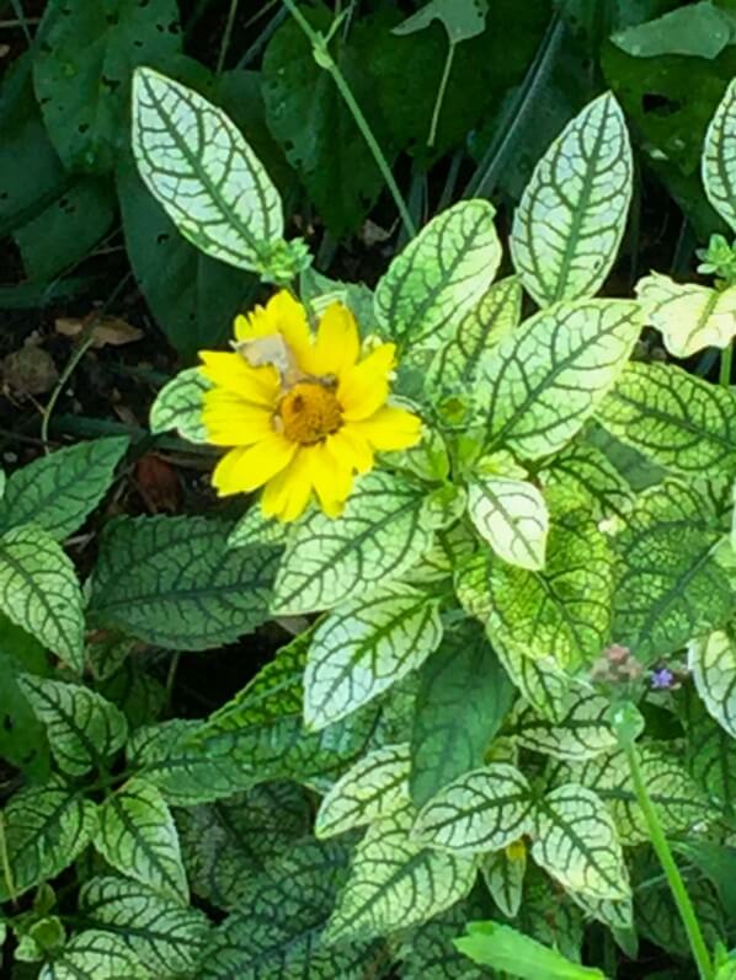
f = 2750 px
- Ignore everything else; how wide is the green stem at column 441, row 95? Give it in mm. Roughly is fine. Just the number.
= 2
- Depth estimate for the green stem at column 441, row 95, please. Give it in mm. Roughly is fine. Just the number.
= 1026
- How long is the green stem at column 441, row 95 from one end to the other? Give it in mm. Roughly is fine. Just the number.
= 39
